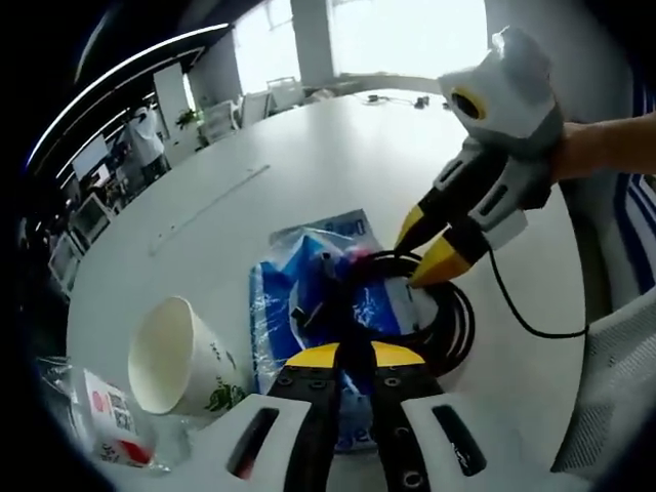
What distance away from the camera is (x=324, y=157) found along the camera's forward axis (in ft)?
1.298

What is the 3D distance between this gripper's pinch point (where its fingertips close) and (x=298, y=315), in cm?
3.5

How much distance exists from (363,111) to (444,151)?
1.574ft

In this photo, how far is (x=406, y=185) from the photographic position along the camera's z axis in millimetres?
298

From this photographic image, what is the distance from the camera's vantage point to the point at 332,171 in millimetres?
347

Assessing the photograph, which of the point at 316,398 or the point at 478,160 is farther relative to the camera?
the point at 478,160

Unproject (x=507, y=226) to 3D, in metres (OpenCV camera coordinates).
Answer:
(0.102, -0.016, 0.109)

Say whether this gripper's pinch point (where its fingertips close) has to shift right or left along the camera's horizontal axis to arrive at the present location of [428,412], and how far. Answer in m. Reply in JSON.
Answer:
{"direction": "right", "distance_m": 0.028}

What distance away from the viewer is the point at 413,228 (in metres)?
0.172

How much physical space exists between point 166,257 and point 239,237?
0.468 feet

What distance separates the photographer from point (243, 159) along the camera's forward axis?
465 millimetres

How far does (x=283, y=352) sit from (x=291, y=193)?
0.242 meters

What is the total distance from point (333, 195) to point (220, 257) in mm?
172

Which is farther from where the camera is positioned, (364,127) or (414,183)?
(364,127)

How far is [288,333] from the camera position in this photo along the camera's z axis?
14.0 cm

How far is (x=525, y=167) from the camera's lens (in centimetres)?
9.7

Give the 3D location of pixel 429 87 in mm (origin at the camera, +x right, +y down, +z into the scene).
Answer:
(796, -1585, 1532)

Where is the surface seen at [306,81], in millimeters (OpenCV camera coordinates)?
(-532, -2235, 2157)

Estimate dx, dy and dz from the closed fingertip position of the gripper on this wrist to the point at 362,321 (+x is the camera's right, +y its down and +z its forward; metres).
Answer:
(0.013, -0.001, 0.023)

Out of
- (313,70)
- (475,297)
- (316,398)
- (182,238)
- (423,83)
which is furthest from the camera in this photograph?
(313,70)

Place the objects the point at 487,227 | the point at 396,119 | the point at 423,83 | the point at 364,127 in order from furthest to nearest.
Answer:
1. the point at 423,83
2. the point at 396,119
3. the point at 364,127
4. the point at 487,227

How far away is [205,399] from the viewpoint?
77mm

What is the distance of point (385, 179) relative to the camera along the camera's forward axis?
1.022 ft

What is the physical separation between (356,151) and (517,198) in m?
0.358

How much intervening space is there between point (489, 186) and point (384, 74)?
2.439 metres

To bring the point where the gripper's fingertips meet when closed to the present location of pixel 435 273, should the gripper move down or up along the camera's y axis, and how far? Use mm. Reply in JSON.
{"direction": "up", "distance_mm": 35}
